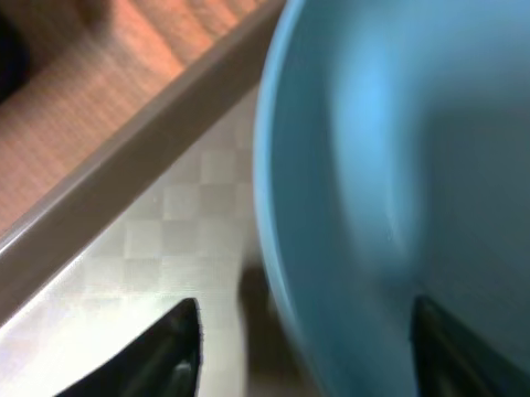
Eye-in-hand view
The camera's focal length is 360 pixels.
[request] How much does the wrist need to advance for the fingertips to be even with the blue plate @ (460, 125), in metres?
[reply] 0.061 metres.
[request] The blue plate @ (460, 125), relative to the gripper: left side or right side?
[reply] Right.
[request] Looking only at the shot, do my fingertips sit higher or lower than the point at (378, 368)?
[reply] Higher.
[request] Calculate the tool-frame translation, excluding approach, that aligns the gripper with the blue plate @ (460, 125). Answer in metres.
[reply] Right by 0.056 metres / up by 0.040 metres.
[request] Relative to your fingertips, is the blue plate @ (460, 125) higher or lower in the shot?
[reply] Higher.
